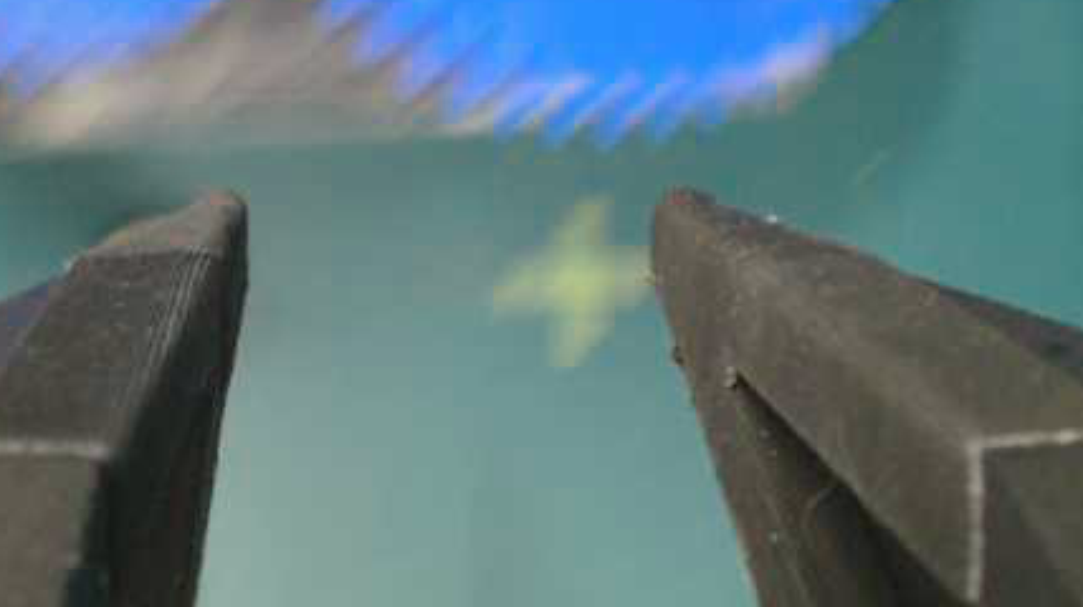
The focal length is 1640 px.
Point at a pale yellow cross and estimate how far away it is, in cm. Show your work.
Position in the image: (573, 279)
Edge pixels: (543, 246), (614, 318)
Apparent size = √((614 − 543)² + (318 − 246)²) = 101 px
Physical size ≈ 1.9 cm
Depth = focal length × physical size / apparent size = 1640 × 1.9 / 101 = 30.9 cm
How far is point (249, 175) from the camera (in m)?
0.28
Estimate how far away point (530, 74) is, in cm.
20.6
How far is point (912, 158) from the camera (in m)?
0.28
